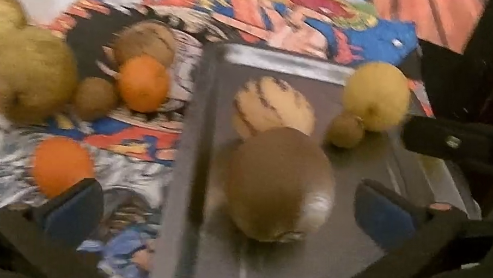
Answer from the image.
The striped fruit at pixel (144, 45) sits 27.9 cm from the camera.
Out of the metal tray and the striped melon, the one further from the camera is the metal tray.
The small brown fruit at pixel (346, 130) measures 2.7 cm across.
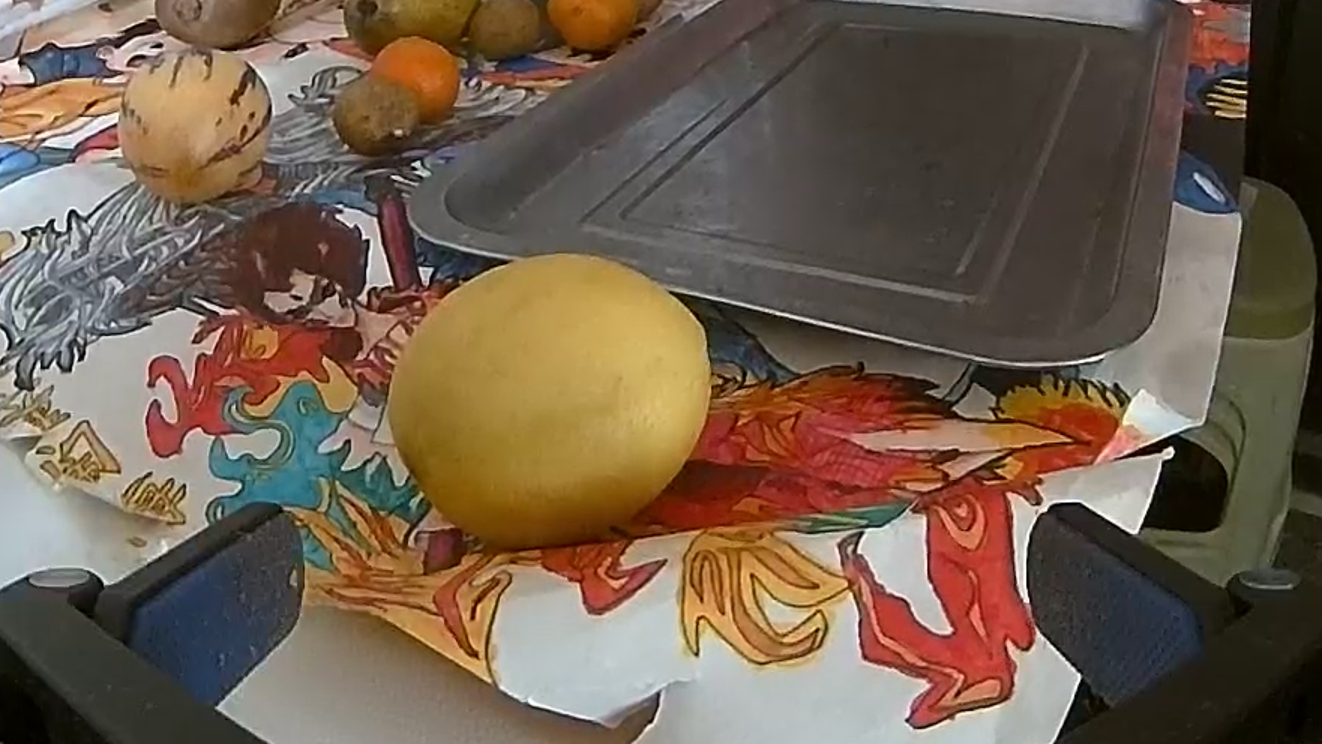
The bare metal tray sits 31.5 cm from the camera.
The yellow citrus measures 5.6 cm across.
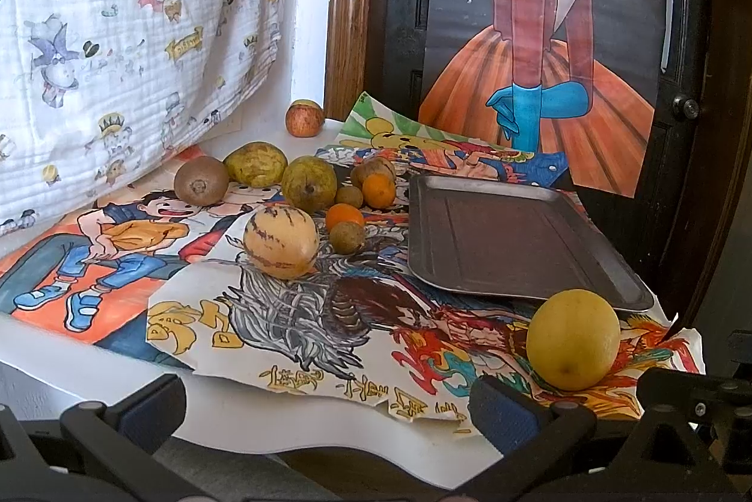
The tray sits 39.8 cm from the camera.
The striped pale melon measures 5.2 cm across.
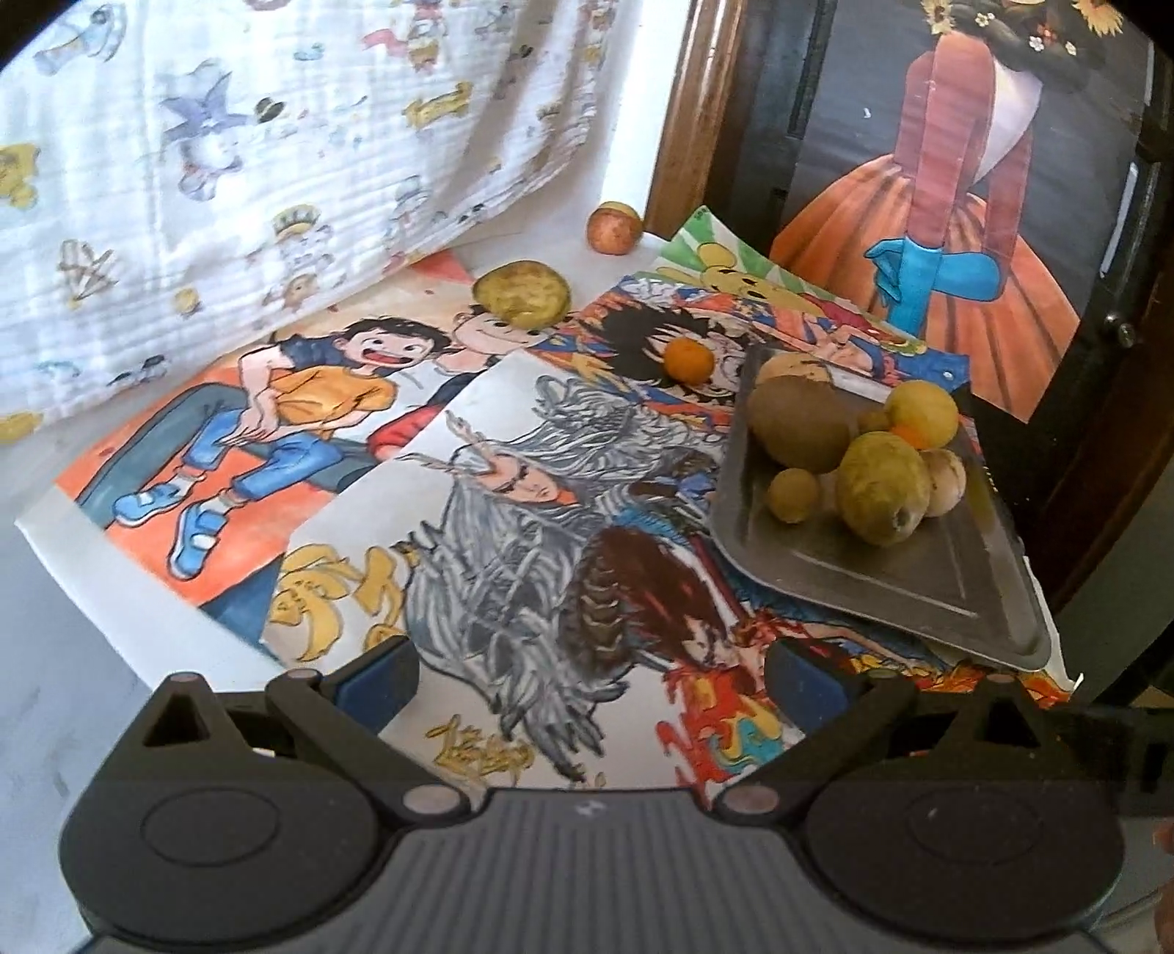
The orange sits 35.7 cm from the camera.
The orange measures 3.6 cm across.
